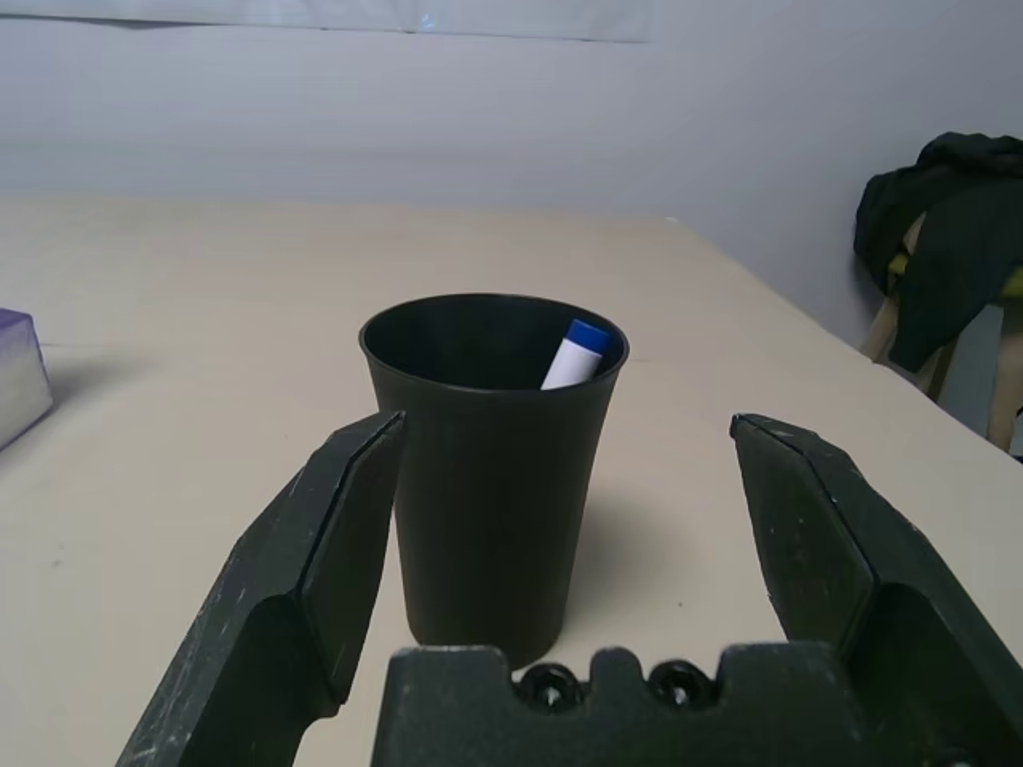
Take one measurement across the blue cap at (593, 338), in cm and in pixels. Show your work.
True size ≈ 1.4 cm
Edges: (569, 328), (608, 345)
Size in pixels = √((608 − 569)² + (345 − 328)²) = 43 px
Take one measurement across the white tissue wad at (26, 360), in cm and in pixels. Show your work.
True size ≈ 6.5 cm
Edges: (26, 315), (26, 429)
Size in pixels = 429 − 315 = 114 px
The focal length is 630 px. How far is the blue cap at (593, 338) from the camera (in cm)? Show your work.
Depth = focal length × true size / size in pixels = 630 × 1.4 / 43 = 20.5 cm
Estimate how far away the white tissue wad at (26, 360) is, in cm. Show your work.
Depth = focal length × true size / size in pixels = 630 × 6.5 / 114 = 35.9 cm
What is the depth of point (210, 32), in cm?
117.8
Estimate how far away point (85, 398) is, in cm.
38.8
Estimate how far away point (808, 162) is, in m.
1.338
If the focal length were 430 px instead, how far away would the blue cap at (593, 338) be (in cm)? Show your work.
Depth = focal length × true size / size in pixels = 430 × 1.4 / 43 = 14.0 cm
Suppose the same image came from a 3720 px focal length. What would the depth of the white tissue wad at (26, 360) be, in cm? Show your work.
Depth = focal length × true size / size in pixels = 3720 × 6.5 / 114 = 212.1 cm
